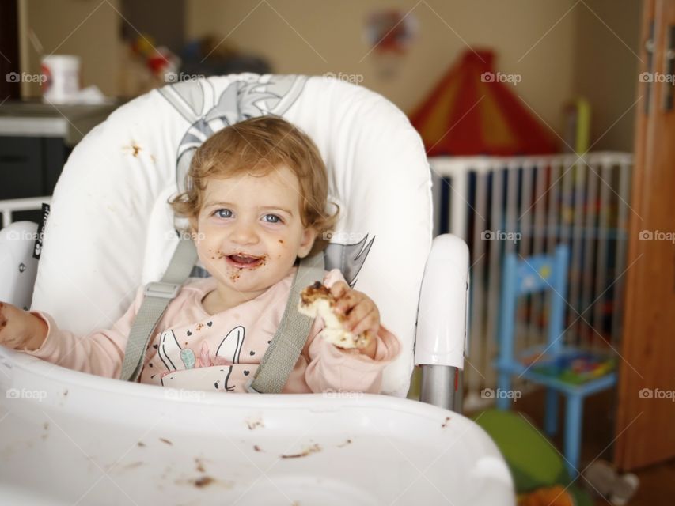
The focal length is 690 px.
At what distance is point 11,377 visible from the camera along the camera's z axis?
0.85m

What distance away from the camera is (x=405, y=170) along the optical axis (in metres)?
0.99

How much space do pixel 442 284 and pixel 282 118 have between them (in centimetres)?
38

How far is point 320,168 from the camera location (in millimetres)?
1040

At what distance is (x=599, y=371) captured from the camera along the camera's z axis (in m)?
2.06

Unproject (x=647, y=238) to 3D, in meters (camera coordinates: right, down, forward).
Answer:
(0.86, -0.04, 1.95)

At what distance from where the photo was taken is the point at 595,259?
11.0 ft

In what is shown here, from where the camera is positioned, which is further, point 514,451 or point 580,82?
point 580,82

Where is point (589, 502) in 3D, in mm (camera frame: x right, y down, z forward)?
(483, 478, 1338)

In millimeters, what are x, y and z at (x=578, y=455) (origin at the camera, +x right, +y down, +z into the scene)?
(697, 586, 2018)

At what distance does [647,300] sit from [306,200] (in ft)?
4.50

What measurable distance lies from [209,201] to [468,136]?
3.08 metres

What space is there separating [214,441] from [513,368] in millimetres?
1488

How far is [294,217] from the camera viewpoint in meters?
1.00

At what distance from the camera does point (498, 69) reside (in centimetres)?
428

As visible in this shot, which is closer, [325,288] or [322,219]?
[325,288]

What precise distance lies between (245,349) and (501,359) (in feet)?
4.26

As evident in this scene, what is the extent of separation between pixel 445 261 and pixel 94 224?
20.7 inches

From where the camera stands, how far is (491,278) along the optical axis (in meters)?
2.59

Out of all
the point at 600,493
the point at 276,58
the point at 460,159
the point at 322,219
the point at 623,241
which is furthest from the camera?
the point at 276,58

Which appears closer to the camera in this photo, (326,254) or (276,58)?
(326,254)

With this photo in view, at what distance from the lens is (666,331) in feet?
6.73

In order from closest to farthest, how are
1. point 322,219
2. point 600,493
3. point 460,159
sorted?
point 322,219, point 600,493, point 460,159
